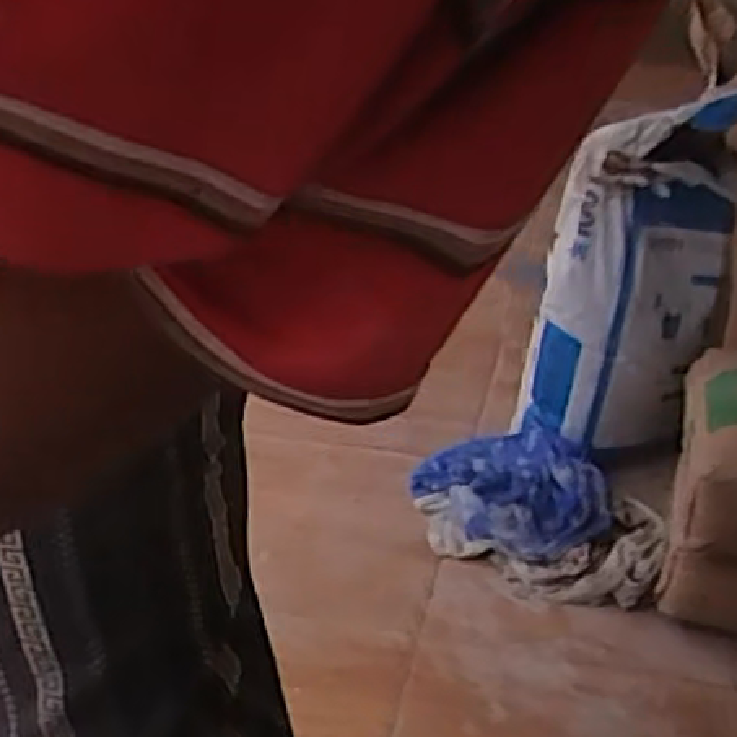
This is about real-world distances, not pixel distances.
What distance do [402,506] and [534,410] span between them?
25.2 centimetres

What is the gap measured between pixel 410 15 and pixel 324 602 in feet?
4.17

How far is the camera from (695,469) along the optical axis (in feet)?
4.60

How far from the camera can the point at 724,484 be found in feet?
4.88

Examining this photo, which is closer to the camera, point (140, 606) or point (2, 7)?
point (2, 7)

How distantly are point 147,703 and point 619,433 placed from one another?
1.26m

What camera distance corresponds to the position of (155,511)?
0.48 m

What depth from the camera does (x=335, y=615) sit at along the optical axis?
55.75 inches

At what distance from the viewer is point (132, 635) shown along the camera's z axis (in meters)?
0.49

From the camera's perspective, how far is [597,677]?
1.31m

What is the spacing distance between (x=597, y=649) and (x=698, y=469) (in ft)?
0.86

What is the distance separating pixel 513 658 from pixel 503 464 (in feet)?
1.13

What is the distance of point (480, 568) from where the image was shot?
1.50m

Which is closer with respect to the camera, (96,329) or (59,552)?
(96,329)

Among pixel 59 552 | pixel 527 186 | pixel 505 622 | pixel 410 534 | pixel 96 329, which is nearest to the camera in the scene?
pixel 527 186

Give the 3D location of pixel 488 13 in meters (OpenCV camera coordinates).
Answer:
(0.024, -0.070, 0.235)

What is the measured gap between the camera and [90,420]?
0.35m

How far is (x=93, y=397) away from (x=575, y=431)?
1371 millimetres

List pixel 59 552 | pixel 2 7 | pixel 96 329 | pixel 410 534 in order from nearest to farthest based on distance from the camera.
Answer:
pixel 2 7 → pixel 96 329 → pixel 59 552 → pixel 410 534

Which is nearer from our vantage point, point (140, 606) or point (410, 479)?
point (140, 606)

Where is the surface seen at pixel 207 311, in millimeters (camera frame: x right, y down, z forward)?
(-47, -16, 333)

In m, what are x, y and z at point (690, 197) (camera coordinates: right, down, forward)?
(0.447, -0.231, 1.589)

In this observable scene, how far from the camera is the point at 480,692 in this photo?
1.30m
